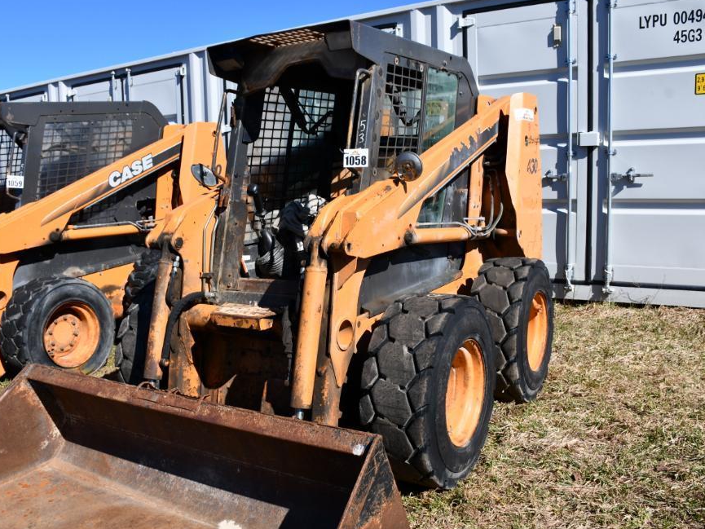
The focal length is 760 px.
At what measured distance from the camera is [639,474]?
366 cm

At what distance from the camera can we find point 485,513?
3365 millimetres

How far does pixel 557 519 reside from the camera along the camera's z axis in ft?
10.8

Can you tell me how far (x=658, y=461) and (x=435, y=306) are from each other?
4.60 ft

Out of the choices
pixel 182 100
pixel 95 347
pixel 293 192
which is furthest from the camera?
pixel 182 100

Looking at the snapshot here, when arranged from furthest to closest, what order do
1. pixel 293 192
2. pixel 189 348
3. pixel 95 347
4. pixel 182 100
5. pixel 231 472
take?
pixel 182 100, pixel 95 347, pixel 293 192, pixel 189 348, pixel 231 472

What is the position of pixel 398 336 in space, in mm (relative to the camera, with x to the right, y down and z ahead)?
(205, 322, 3409)

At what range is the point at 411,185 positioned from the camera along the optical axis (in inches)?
150

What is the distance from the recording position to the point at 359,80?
3.74 metres

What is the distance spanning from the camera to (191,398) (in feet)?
10.2

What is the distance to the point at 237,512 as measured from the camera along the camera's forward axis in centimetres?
306

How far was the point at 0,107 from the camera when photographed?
240 inches

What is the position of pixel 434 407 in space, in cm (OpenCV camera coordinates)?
(35, 62, 329)

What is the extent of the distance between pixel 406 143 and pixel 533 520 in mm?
2032

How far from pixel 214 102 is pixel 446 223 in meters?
4.70

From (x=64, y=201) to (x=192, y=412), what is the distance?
3591 millimetres

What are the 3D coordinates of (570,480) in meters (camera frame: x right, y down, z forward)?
(1.05, 1.03, 3.64)

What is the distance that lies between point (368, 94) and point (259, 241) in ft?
3.74

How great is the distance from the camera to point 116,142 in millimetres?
6726

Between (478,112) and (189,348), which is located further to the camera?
(478,112)

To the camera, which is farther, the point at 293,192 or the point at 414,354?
the point at 293,192

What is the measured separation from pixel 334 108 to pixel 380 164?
2.82ft

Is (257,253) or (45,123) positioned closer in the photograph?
(257,253)
